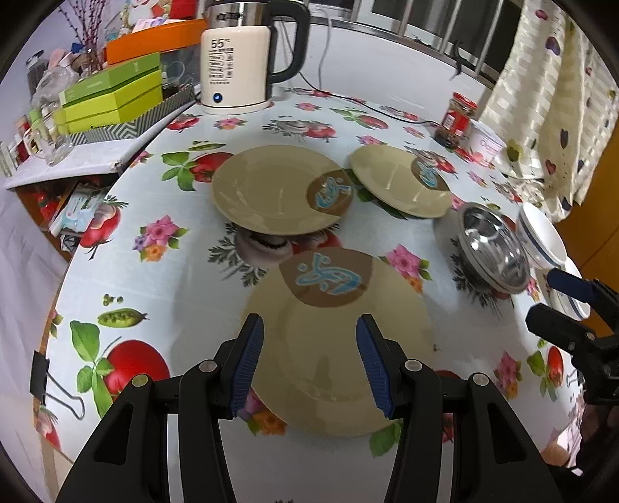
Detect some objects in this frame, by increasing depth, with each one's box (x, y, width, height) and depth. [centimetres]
1. beige plate: [243, 248, 190, 188]; 15.4 cm
2. beige plate: [212, 145, 140, 91]; 24.5 cm
3. metal bowl: [458, 203, 72, 91]; 25.2 cm
4. beige plate: [350, 145, 101, 73]; 29.9 cm
5. glass jar: [434, 93, 43, 56]; 37.9 cm
6. white plastic cup: [465, 120, 41, 47]; 40.1 cm

